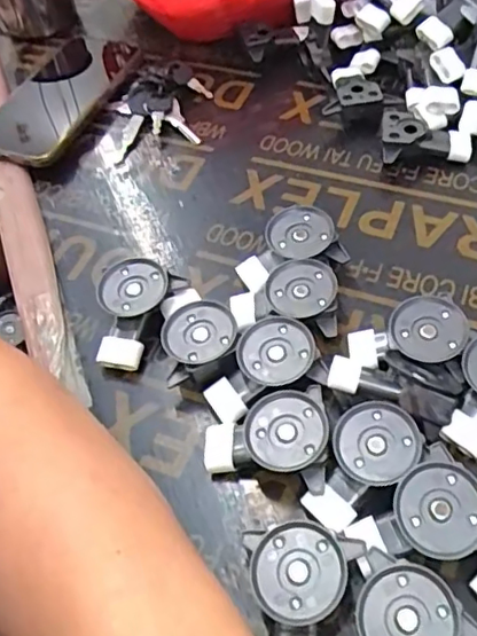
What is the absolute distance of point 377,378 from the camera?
34.8cm

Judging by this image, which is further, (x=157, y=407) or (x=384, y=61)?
(x=384, y=61)

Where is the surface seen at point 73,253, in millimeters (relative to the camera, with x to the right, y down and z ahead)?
(-114, -45, 465)

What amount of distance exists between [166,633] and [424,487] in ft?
0.44

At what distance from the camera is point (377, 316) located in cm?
40.5

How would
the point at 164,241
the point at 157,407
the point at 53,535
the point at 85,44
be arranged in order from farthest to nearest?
the point at 85,44, the point at 164,241, the point at 157,407, the point at 53,535

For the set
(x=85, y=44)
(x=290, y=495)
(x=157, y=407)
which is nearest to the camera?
(x=290, y=495)

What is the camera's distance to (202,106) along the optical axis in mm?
543

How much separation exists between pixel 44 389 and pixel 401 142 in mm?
295

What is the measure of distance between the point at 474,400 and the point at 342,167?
21.2 centimetres

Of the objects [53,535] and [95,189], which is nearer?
[53,535]

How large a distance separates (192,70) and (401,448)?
1.234ft

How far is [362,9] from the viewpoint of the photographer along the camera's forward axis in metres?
0.52

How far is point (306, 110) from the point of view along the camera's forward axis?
52.5 cm

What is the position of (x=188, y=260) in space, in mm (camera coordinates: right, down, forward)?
(-34, -40, 452)

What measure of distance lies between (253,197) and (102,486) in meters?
0.25

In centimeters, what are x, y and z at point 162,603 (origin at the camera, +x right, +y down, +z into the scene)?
(-2.9, 10.9, 26.3)

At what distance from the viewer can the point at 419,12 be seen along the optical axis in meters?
0.49

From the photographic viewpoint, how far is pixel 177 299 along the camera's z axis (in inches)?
16.28

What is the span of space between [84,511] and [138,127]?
338 millimetres

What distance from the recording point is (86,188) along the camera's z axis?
1.659ft

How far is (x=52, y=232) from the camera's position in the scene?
48.0 centimetres
